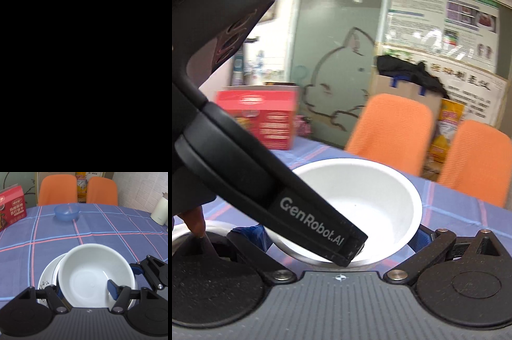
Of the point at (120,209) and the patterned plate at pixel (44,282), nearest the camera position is the patterned plate at pixel (44,282).
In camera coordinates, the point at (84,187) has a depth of 104cm.
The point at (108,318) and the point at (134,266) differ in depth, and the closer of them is the point at (108,318).
